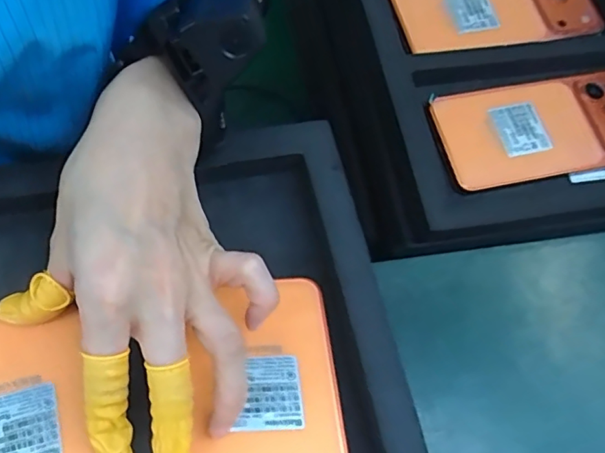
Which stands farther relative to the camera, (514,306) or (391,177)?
(391,177)

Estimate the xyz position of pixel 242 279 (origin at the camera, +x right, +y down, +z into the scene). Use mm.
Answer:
(-28, 24, 230)

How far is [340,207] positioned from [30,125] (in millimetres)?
169

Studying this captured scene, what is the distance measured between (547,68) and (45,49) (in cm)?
36.9

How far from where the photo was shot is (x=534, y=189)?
40.3 cm

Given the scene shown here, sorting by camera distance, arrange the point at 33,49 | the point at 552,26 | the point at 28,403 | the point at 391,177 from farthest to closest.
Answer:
the point at 552,26 → the point at 391,177 → the point at 28,403 → the point at 33,49

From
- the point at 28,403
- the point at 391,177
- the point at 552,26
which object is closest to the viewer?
the point at 28,403

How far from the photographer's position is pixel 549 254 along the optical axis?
1.121 feet

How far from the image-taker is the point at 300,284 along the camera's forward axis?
0.281 meters

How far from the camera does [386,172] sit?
0.401 metres

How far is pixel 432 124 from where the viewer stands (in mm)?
394

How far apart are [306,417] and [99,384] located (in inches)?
3.88

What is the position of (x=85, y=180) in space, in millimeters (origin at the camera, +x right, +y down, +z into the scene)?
(-93, -19, 210)

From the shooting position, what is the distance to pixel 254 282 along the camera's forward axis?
229 millimetres

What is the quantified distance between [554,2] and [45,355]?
1.479 ft

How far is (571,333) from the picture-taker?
0.326m

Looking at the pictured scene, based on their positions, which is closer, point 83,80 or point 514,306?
point 83,80

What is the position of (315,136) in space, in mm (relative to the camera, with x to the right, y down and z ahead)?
(6, -51, 305)

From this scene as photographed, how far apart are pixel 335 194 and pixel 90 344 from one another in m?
0.154

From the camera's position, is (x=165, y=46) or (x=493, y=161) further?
(x=493, y=161)

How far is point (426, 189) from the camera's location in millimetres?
365

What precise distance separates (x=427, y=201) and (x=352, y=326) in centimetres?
12.9

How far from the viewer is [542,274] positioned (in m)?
0.336
